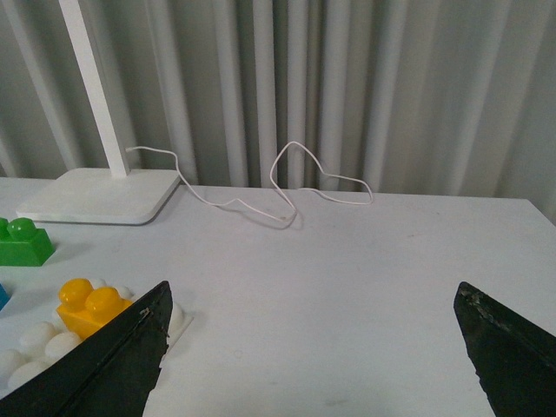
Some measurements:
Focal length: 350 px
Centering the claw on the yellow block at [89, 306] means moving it 160 mm left and 133 mm down.
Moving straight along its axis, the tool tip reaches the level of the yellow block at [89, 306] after 124 mm.
